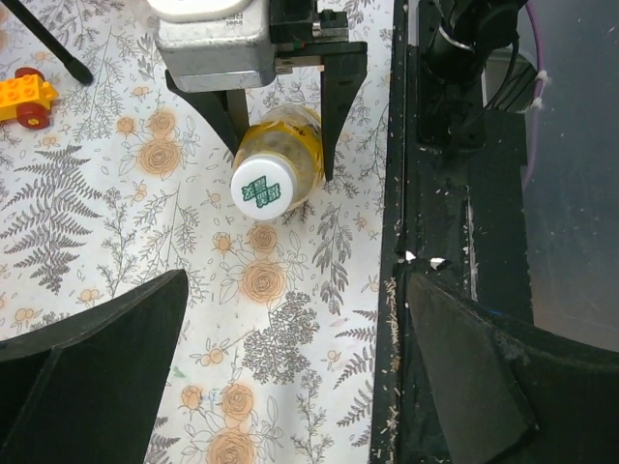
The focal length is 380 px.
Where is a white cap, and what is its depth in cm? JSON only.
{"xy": [263, 186], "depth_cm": 17.1}
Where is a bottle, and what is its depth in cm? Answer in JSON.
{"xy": [278, 166], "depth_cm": 16.8}
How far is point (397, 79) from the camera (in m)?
0.425
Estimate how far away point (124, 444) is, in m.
0.099
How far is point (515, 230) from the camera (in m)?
0.370
